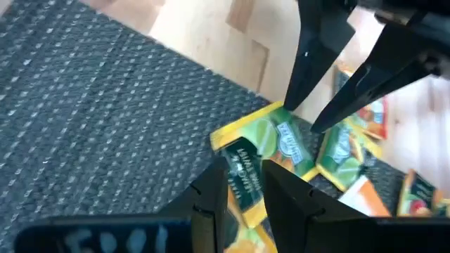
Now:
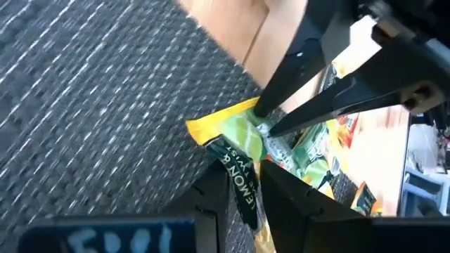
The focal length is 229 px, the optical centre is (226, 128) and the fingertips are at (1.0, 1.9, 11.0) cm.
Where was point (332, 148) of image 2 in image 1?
[359, 142]
